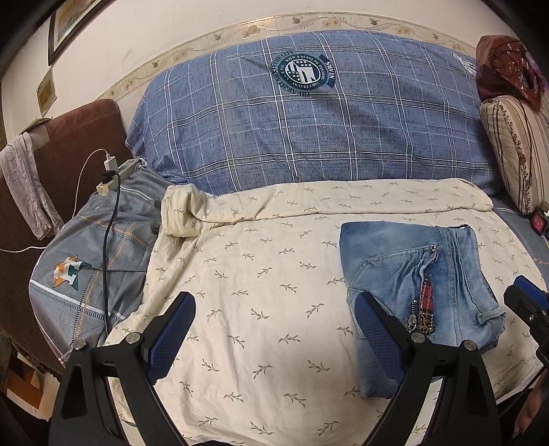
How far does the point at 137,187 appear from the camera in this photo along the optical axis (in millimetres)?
465

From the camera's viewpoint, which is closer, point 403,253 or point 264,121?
point 403,253

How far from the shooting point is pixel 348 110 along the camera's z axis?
0.407 m

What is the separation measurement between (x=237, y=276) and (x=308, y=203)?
215 mm

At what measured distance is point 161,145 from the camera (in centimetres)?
49.0

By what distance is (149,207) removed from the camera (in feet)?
1.413

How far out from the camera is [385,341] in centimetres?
7.0

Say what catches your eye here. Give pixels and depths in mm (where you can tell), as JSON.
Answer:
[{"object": "cream leaf-print sheet", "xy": [261, 281], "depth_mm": 308}, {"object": "pants", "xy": [419, 288], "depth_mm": 177}, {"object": "striped beige pillow", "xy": [518, 148]}, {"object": "large blue checked cushion", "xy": [309, 124], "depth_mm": 437}]

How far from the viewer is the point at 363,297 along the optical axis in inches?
3.93

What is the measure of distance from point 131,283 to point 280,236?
0.948 feet

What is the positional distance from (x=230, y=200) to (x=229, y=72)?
34.5cm

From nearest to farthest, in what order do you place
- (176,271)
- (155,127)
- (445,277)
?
(445,277), (176,271), (155,127)

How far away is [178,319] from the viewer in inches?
3.39

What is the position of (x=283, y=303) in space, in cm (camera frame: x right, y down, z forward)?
(1.3, 9.0, 27.2)

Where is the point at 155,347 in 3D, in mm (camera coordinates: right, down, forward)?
(-45, 43, 63)

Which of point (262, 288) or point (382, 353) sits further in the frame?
point (262, 288)

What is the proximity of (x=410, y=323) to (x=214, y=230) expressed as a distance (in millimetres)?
385

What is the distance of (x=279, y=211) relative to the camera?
437 millimetres
